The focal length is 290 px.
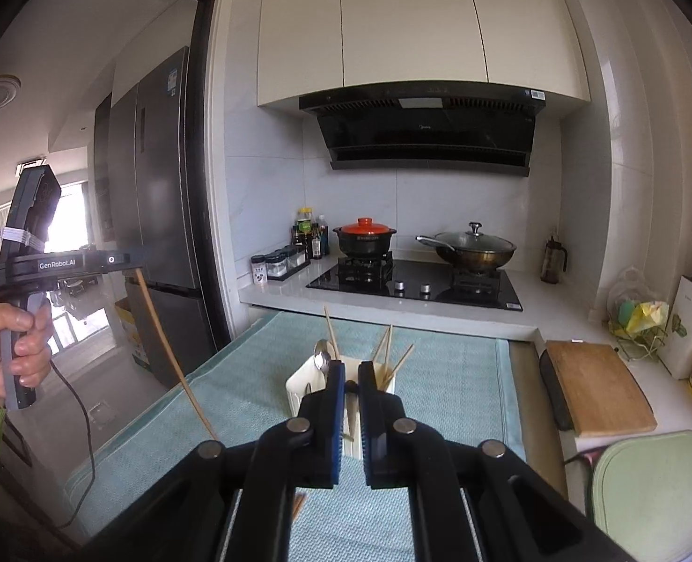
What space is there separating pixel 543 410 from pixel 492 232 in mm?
897

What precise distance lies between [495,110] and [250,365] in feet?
3.83

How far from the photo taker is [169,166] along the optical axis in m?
0.93

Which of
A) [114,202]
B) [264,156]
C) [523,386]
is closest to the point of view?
[523,386]

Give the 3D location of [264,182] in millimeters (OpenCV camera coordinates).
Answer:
(-339, -412, 1122)

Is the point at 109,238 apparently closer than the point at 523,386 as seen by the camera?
No

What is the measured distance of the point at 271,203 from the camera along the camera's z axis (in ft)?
3.90

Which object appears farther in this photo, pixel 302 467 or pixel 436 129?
pixel 436 129

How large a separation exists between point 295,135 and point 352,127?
1.157 feet

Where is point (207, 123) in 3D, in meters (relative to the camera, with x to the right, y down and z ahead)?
(-0.468, -0.535, 0.784)

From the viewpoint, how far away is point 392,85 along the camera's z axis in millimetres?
799

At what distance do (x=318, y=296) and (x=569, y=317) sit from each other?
33.05 inches

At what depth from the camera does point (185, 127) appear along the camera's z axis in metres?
0.82

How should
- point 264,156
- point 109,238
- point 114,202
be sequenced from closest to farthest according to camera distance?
1. point 264,156
2. point 114,202
3. point 109,238

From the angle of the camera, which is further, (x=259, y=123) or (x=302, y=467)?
(x=259, y=123)

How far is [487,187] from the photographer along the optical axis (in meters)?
1.12

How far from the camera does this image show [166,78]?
802 mm

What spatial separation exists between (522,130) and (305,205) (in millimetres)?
1094

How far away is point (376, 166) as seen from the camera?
3.921ft

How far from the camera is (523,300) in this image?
84.3 centimetres

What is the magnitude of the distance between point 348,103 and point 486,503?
1.11 meters

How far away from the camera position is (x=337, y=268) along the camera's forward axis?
48.26 inches

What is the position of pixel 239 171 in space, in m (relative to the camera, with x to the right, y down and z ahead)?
(-0.395, -0.413, 0.968)
